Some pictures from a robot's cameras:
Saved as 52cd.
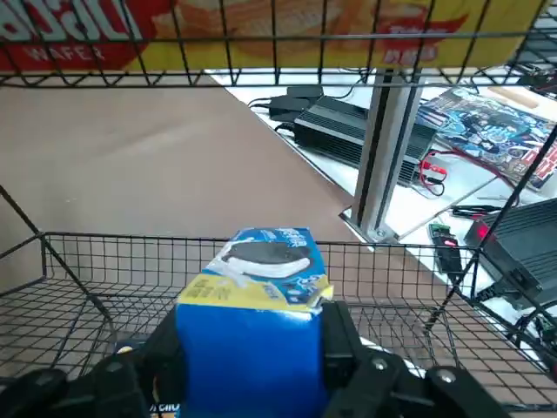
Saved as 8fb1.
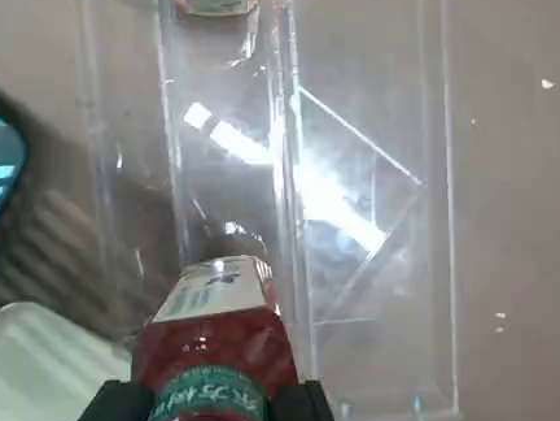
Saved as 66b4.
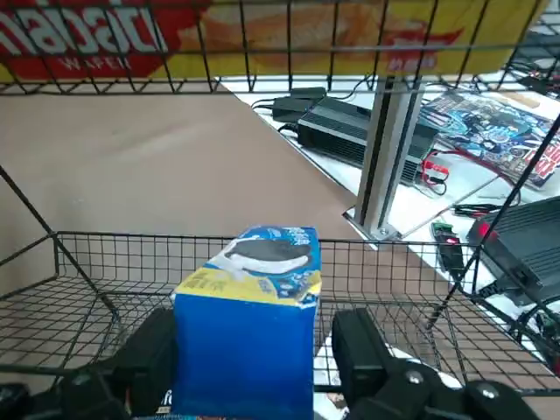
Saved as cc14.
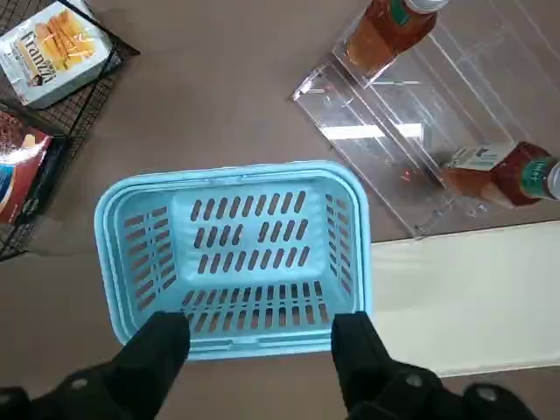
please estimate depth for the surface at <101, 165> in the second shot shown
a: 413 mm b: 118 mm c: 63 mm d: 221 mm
a
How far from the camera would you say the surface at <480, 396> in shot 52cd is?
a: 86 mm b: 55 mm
a
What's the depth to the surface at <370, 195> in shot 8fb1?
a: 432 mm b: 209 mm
a
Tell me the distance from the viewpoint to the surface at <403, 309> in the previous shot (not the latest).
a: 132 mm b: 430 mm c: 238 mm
b
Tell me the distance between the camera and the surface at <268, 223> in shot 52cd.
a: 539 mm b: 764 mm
a
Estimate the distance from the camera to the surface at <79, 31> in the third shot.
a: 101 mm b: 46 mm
a
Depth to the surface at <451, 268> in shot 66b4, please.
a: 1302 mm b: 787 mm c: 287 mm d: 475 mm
d
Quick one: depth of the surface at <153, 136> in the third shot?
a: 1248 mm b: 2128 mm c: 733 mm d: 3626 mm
c
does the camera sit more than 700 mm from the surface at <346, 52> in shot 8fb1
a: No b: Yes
a
